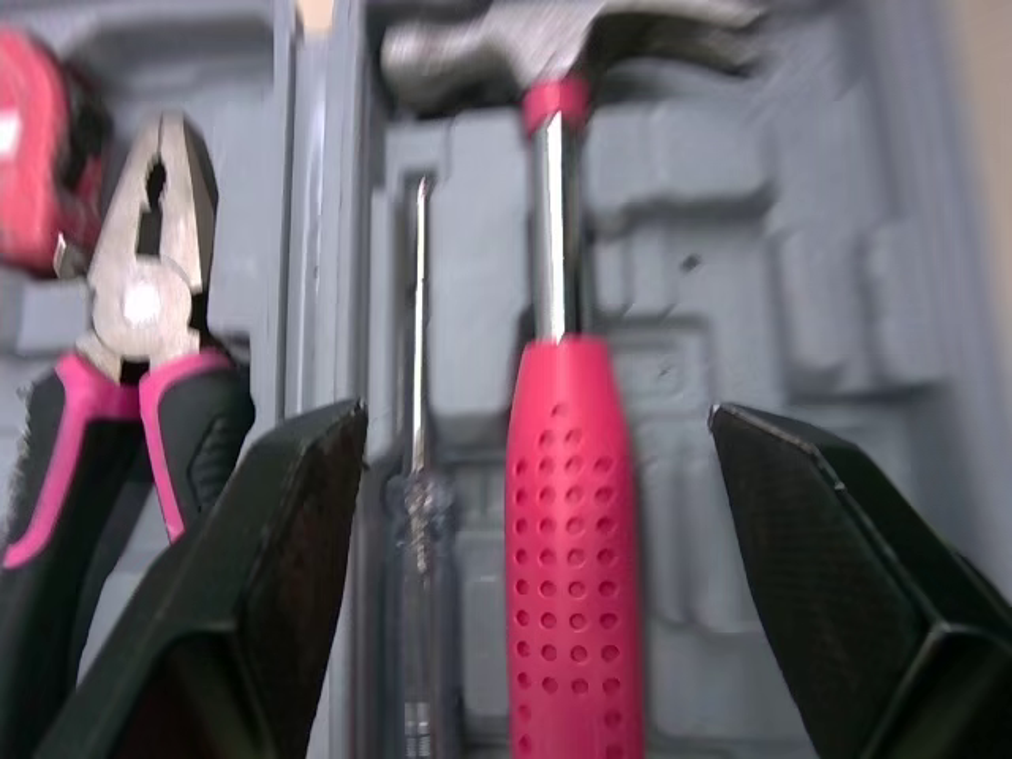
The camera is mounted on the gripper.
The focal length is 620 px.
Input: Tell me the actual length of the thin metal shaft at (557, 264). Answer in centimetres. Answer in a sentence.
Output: The object referred to as the thin metal shaft at (557, 264) is roughly 4.5 centimetres long.
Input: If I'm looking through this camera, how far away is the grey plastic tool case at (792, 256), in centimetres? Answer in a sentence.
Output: The grey plastic tool case at (792, 256) appears at a camera distance of 11.9 centimetres.
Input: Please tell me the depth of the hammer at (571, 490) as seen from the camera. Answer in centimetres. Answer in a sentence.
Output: From the viewpoint of this photo, the hammer at (571, 490) is 10.7 centimetres away.
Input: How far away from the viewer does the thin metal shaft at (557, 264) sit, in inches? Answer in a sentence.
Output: The thin metal shaft at (557, 264) sits 4.7 inches from the camera.
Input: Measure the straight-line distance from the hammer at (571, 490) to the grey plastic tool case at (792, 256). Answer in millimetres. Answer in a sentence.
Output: distance from the hammer at (571, 490) to the grey plastic tool case at (792, 256) is roughly 63 millimetres
